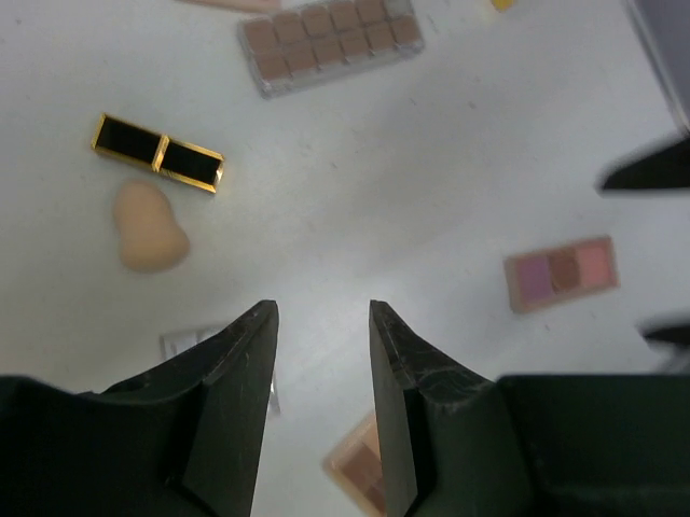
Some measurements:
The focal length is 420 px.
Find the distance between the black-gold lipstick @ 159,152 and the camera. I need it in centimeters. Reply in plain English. The depth is 25.4 centimeters.
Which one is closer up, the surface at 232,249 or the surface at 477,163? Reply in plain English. Pretty sure it's the surface at 232,249.
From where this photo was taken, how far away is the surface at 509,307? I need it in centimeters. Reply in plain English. Approximately 34.4 centimeters.
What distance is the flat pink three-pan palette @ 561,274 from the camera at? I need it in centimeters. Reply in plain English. The flat pink three-pan palette @ 561,274 sits about 35.0 centimeters away.
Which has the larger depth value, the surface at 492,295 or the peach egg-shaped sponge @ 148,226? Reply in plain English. It's the surface at 492,295.
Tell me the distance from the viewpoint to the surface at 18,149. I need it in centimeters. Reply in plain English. The depth is 25.2 centimeters.
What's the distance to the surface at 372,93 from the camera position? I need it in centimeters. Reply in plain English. It's about 31.2 centimeters away.
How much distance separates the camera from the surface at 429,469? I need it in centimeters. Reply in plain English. I'd say 5.9 centimeters.
